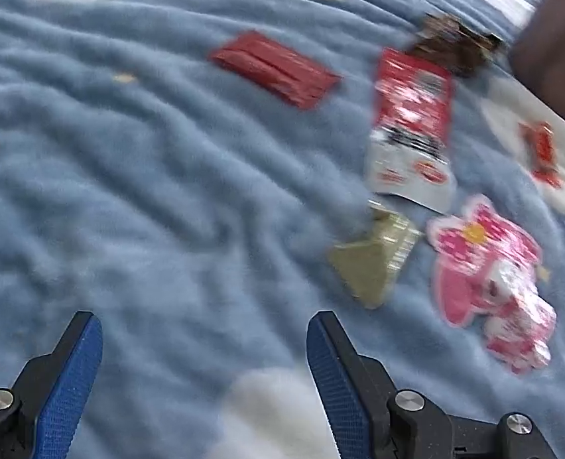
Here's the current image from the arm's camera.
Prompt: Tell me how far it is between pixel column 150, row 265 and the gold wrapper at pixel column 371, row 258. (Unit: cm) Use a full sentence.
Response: The Euclidean distance from pixel column 150, row 265 to the gold wrapper at pixel column 371, row 258 measures 11.5 centimeters.

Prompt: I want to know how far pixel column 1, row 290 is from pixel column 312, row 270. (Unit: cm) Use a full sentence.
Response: Between pixel column 1, row 290 and pixel column 312, row 270, the distance is 17.3 centimeters.

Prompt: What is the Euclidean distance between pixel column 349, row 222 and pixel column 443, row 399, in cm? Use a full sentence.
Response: Taking depth into account, pixel column 349, row 222 and pixel column 443, row 399 are 11.5 centimeters apart.

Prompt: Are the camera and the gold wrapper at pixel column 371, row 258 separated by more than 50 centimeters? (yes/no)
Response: No

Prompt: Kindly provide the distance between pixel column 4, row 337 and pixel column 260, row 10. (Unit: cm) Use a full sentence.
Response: The distance from pixel column 4, row 337 to pixel column 260, row 10 is 31.5 centimeters.

